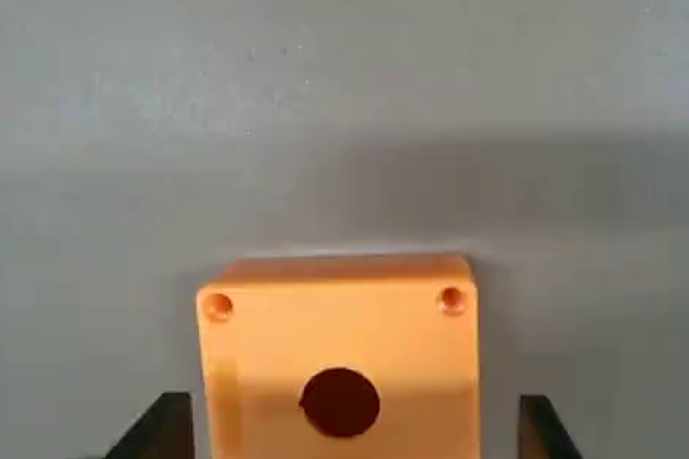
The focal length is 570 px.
Sideways adjustment for the orange button box at pixel (340, 380) in meters? 0.006 m to the left.
Along the gripper's forward direction, how far do the fingertips have left to the orange button box at pixel (340, 380) in meters? Still 0.006 m.
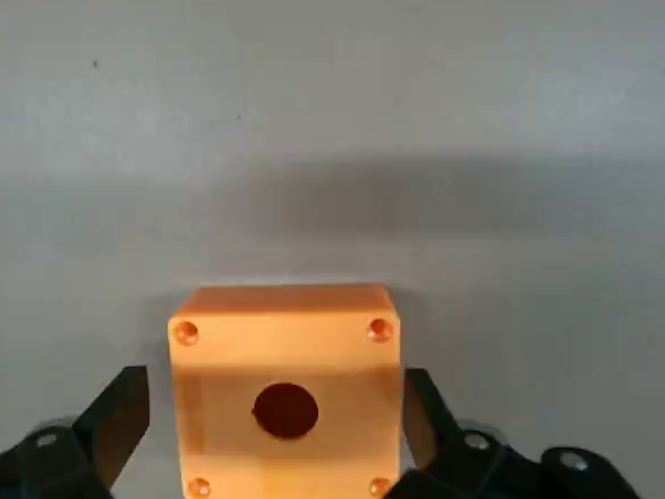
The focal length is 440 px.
Sideways adjustment for the bright orange plastic box at pixel (285, 391) in meters? 0.003 m to the right.
